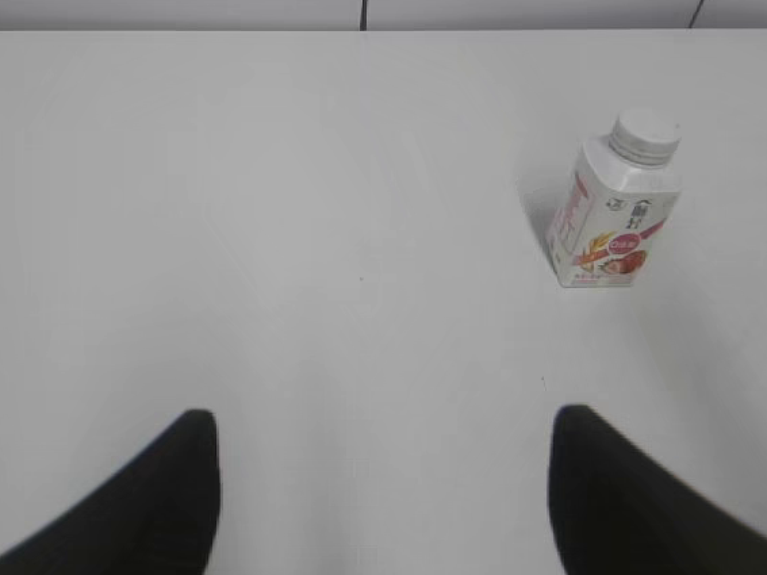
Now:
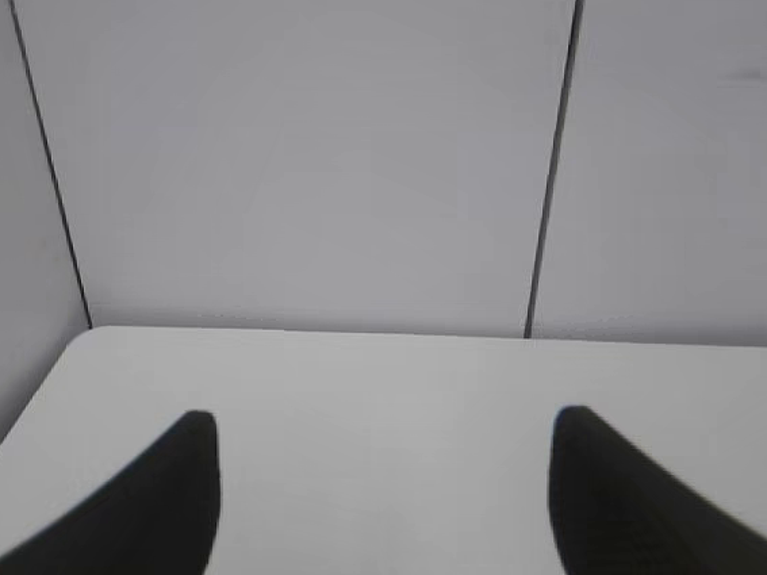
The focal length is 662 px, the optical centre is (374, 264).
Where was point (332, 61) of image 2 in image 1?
out of view
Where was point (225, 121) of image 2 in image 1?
out of view
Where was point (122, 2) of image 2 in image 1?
out of view
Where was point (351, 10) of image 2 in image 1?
out of view
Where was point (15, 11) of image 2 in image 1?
out of view
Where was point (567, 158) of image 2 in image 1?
out of view
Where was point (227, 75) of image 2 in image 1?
out of view
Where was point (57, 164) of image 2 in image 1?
out of view
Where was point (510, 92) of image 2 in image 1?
out of view
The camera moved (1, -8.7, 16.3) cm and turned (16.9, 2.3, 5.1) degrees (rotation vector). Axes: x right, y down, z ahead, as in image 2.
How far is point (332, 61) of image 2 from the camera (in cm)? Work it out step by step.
In image 1: out of view, so can't triangulate
Depth by eye ≈ 48.2 cm
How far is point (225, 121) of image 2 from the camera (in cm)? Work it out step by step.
In image 1: out of view, so can't triangulate
Depth by eye ≈ 51.0 cm
